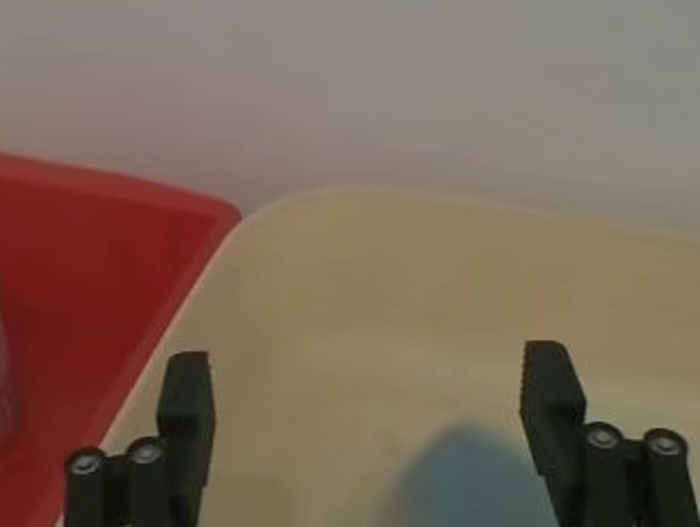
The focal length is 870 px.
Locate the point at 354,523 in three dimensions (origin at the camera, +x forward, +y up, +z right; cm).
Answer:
(31.7, -9.2, 0.1)

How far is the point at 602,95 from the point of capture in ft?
1.132

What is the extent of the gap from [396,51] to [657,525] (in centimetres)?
25.4

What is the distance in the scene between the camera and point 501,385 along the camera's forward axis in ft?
1.181

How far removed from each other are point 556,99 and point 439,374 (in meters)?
0.122

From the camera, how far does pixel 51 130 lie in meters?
0.449

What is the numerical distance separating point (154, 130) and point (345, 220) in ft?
0.477

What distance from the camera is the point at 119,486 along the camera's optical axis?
0.148m

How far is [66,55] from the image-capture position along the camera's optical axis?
417 millimetres

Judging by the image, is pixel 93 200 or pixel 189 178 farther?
pixel 189 178

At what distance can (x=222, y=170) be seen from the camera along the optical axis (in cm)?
43.0

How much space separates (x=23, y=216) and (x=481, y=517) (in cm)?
22.2

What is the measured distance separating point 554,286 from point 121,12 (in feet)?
0.754

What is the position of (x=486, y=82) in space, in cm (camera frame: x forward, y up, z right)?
(35.3, 7.5, 5.6)

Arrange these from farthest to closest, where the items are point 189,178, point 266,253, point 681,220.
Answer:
point 189,178 > point 681,220 > point 266,253

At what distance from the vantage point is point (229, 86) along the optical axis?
398 millimetres

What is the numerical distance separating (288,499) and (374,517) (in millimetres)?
32

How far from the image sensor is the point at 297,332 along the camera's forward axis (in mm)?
352

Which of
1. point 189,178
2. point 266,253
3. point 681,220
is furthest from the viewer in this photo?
point 189,178

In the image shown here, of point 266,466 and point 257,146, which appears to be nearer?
point 266,466

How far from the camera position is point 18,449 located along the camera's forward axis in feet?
1.087

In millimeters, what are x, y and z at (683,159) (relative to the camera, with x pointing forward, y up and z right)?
(359, 44, 139)

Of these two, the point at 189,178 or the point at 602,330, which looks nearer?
the point at 602,330
